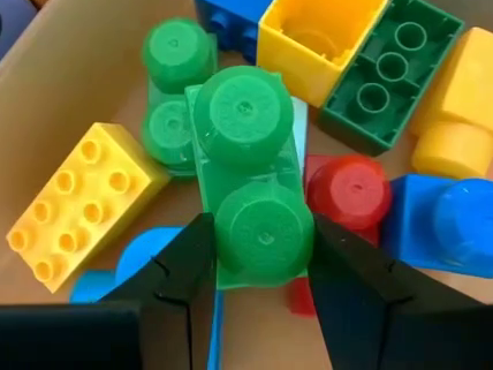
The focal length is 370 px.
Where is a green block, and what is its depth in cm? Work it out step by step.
Location: (371, 104)
Opposite edges: (346, 144), (432, 6)
Size in the image = √((432 - 346)² + (144 - 6)²) = 163 px
Real size ≈ 6.5 cm
Distance from the camera = focal length · real size / size in the image = 370 · 6.5 / 163 = 14.8 cm
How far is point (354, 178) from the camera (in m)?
0.13
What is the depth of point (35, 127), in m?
0.14
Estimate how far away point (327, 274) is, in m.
0.08
